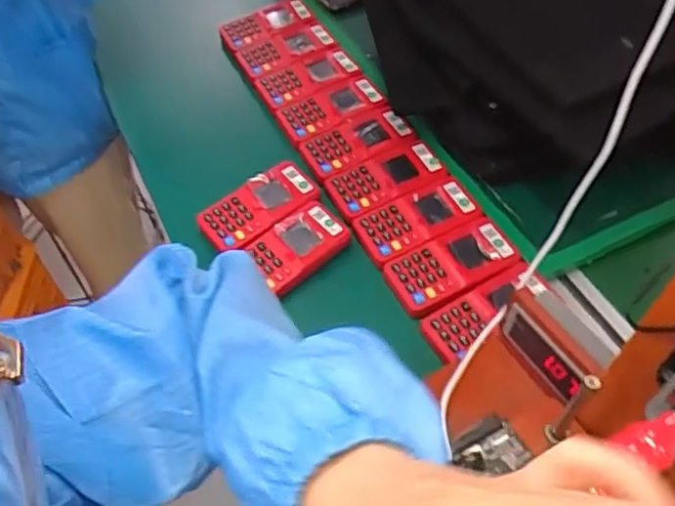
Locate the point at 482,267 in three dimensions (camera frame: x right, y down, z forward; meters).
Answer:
(0.134, 0.013, 0.598)

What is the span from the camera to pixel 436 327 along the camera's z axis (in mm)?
568

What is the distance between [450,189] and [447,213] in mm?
26

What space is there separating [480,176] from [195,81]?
1.052 ft

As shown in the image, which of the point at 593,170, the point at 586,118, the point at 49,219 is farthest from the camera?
the point at 49,219

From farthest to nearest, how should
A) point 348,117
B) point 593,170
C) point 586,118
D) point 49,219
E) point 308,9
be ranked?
point 308,9
point 348,117
point 49,219
point 586,118
point 593,170

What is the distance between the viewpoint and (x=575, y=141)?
23.75 inches

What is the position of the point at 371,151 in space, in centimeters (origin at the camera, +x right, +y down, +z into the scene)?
(3.6, -10.8, 68.2)

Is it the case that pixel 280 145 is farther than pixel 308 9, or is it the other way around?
pixel 308 9

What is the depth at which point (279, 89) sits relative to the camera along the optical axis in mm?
728

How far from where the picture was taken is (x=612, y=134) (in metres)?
0.422

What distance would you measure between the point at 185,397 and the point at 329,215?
1.064ft

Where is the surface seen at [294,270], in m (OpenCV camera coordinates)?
(-0.041, 0.016, 0.610)

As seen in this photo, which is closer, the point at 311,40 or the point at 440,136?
the point at 440,136

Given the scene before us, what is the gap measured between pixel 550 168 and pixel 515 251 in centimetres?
9.2

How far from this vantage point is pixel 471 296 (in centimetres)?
57.8

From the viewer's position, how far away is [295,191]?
2.140ft

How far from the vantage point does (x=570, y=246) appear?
61.8 centimetres

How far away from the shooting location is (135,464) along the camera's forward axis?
343 millimetres

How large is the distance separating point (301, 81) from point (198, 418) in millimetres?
497

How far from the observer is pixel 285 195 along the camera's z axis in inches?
25.59

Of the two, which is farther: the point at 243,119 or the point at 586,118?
the point at 243,119

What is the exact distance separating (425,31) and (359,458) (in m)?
0.535
